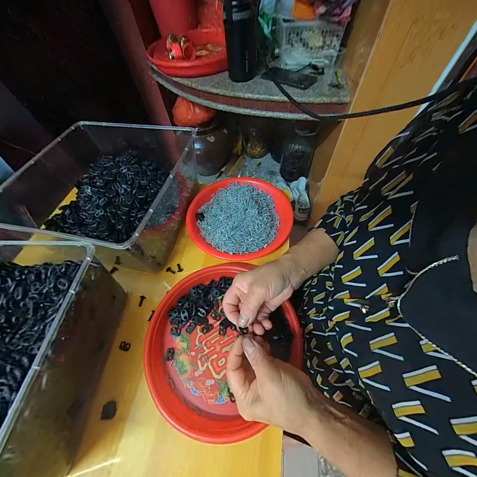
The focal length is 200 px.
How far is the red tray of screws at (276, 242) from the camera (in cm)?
45.0
